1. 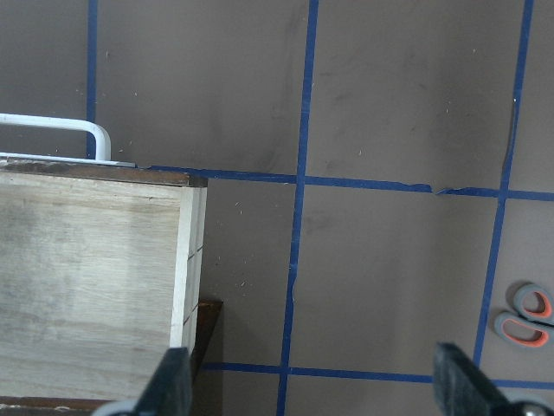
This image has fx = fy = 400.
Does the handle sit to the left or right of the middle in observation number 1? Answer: Left
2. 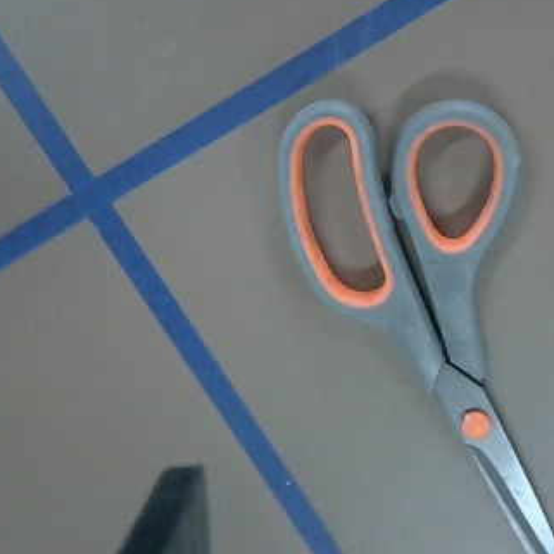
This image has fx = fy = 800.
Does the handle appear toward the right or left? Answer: Right
